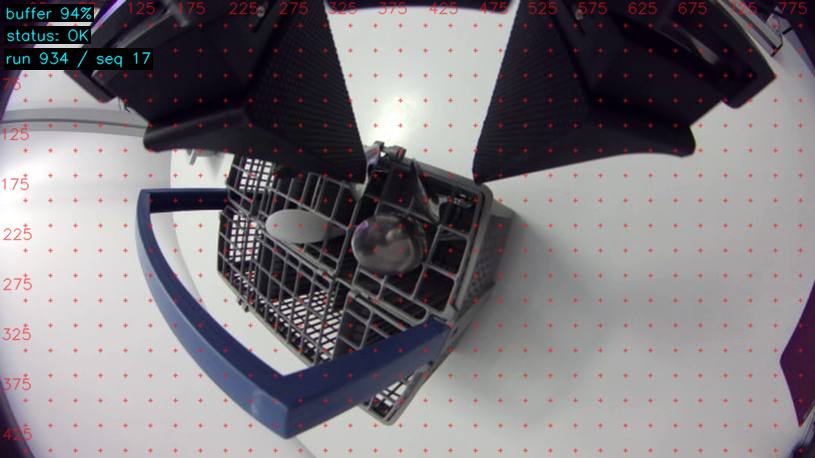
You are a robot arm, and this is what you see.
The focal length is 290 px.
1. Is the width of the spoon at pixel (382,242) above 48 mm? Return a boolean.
False
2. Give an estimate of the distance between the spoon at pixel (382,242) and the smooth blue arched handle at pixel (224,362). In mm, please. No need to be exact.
79 mm.
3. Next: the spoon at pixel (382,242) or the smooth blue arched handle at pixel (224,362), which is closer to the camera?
The smooth blue arched handle.
